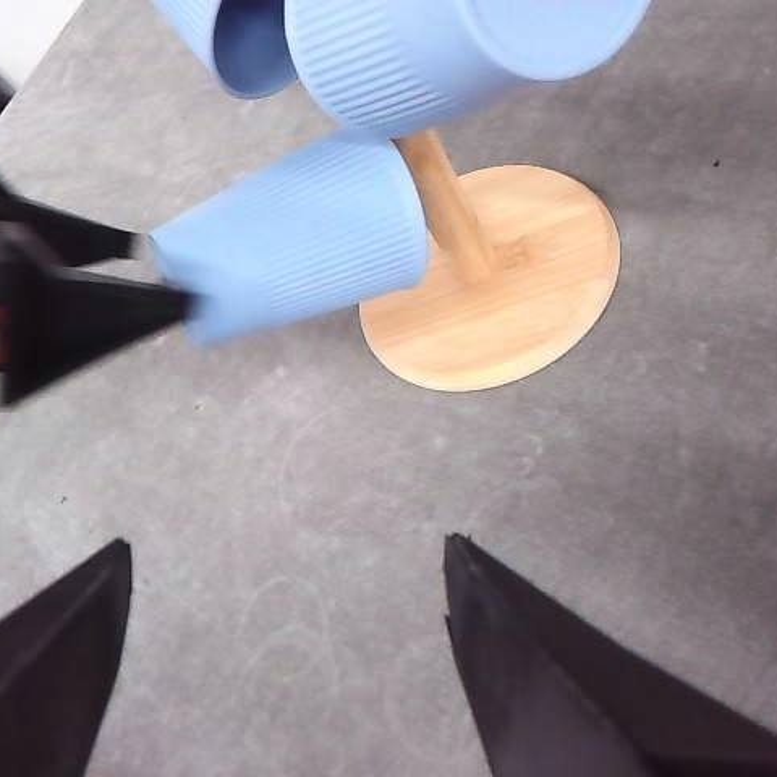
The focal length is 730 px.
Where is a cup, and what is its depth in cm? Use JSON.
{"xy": [314, 235], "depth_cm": 30.3}
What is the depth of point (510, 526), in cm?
35.9
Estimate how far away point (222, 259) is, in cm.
32.0
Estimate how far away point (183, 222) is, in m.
0.34
